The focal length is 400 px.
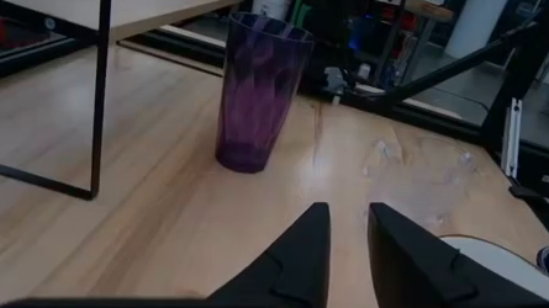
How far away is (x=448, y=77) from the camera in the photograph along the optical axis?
71.2 centimetres

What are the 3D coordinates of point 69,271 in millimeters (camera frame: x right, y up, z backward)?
(-138, -80, -285)

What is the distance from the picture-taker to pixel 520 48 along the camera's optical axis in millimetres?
676

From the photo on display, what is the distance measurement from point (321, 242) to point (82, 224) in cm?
29.4

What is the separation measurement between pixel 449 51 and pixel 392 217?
5.371 meters

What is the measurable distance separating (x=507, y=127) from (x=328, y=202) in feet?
1.519

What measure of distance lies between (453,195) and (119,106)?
17.89 inches

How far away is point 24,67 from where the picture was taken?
0.547 meters

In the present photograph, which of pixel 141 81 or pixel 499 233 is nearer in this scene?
pixel 499 233

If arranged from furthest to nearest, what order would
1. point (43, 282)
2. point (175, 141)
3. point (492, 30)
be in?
1. point (492, 30)
2. point (175, 141)
3. point (43, 282)

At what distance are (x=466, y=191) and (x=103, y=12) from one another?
0.507 metres

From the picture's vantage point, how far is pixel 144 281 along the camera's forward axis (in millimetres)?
292

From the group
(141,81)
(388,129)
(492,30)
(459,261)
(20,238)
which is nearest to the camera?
(459,261)

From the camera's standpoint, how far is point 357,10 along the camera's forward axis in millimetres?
509

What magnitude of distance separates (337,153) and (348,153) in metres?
0.020

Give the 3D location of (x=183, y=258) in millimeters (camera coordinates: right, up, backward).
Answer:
(-70, -81, -320)

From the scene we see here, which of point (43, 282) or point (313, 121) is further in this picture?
point (313, 121)

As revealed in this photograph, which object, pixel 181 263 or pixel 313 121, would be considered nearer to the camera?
pixel 181 263

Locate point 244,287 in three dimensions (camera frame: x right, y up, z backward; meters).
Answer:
(-0.004, -0.021, -0.063)

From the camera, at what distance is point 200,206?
0.381 m

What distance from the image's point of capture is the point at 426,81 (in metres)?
0.724

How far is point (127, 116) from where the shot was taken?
49.9 cm

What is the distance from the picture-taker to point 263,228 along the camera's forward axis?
374 millimetres
